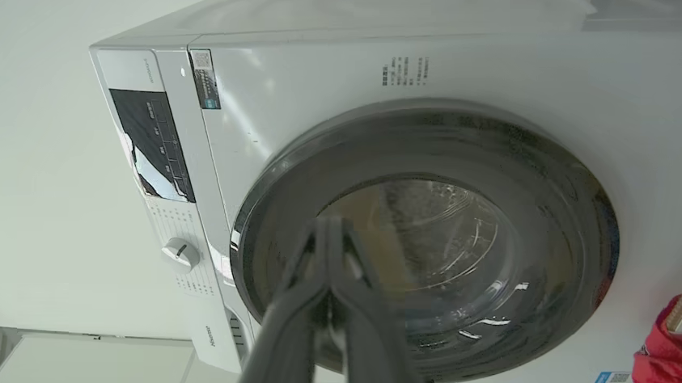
Relative to the door at 538,187, the surface at 649,244 is further back by eight centimetres.
The surface at 178,249 is more remote from the camera than the surface at 662,149 by thirteen centimetres.
Looking at the surface at 19,146 and the surface at 459,302, the camera sits closer to the surface at 459,302.
The distance separating the door at 538,187 and the surface at 284,8 is roughly forty-four centimetres.
The camera sees the surface at 284,8 at a depth of sixty-one centimetres.
The surface at 391,119 has a depth from the camera of forty centimetres.
